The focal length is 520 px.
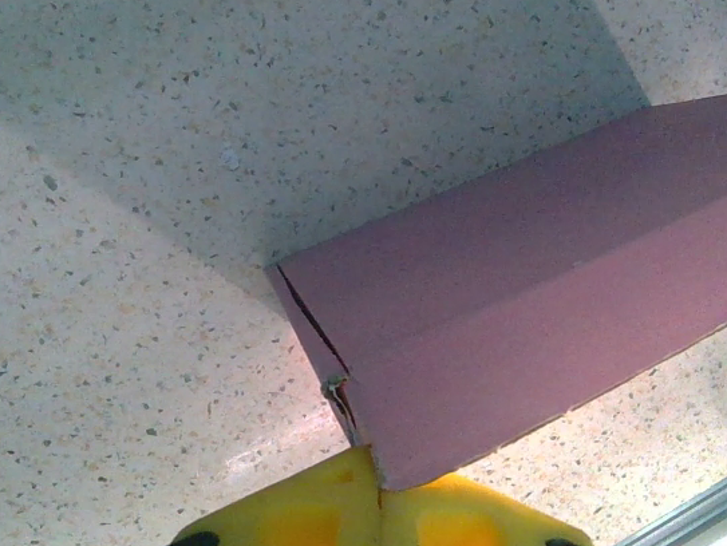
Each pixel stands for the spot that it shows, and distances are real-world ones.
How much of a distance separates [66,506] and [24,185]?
0.130 metres

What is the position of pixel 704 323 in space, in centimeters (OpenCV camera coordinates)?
(6.4, 0.9, 9.5)

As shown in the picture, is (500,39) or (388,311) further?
(500,39)

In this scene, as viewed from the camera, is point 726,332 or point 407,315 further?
point 726,332

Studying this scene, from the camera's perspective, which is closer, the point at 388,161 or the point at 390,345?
the point at 390,345

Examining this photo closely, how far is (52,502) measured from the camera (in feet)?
0.690

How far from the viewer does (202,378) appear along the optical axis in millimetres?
217

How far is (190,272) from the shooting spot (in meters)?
0.208

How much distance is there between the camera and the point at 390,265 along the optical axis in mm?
153

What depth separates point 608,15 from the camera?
9.25 inches

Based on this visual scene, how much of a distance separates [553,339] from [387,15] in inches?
6.48

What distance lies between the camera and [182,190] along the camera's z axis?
0.662ft

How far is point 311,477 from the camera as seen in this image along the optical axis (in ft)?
0.257

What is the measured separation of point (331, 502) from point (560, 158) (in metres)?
0.183

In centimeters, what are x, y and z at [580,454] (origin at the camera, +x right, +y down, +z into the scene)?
(11.9, 10.0, 28.0)

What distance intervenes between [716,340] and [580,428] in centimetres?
9.8

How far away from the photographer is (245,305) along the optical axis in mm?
216
